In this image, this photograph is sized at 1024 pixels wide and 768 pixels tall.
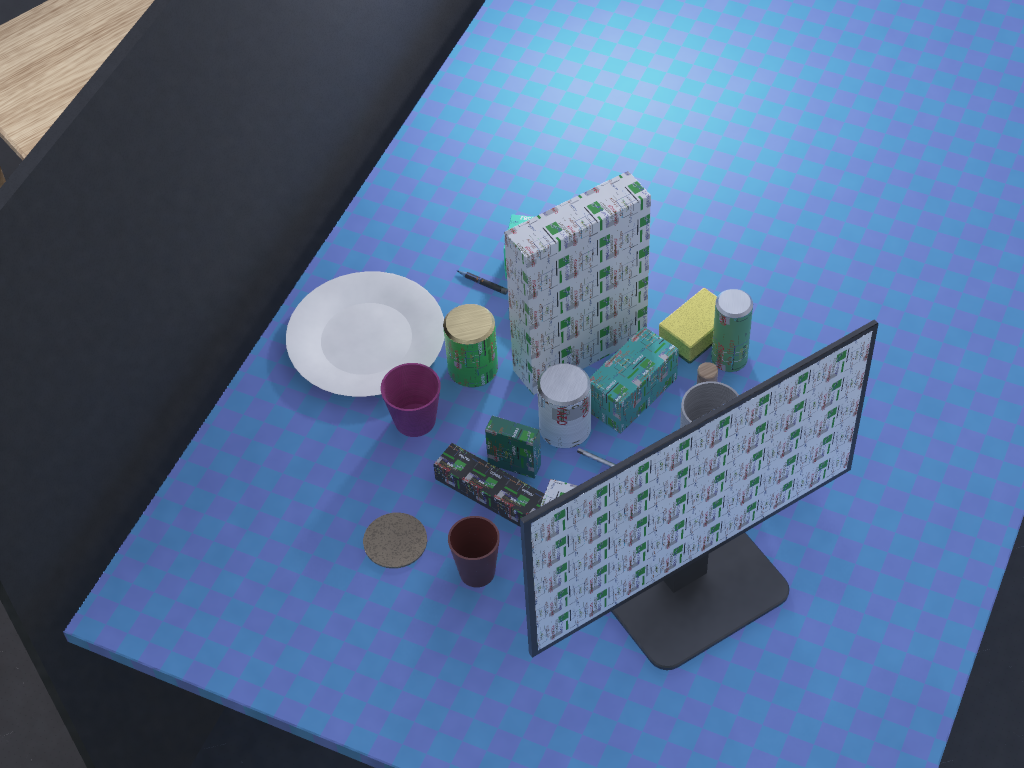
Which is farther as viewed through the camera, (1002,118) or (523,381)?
(1002,118)

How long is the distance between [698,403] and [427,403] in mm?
393

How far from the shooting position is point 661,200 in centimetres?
289.8

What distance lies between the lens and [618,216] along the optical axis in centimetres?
248.6

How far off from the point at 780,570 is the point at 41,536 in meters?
0.992

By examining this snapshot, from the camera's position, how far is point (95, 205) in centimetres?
232.5

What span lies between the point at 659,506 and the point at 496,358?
51.8cm

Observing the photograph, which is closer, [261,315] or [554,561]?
[554,561]

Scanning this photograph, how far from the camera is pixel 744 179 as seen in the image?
2.918m

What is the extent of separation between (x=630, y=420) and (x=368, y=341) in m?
0.416

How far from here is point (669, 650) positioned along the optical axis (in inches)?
94.83

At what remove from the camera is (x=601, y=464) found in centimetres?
260.1

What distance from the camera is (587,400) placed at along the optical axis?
8.382 feet

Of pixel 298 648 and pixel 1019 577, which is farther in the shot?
pixel 1019 577

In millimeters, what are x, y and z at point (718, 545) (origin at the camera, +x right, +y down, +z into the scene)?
(270, 211, 2413)

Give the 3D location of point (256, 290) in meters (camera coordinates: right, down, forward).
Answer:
(-0.395, -0.144, 2.846)

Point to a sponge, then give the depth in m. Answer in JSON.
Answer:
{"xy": [691, 326], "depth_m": 2.692}

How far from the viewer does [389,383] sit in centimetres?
262.0
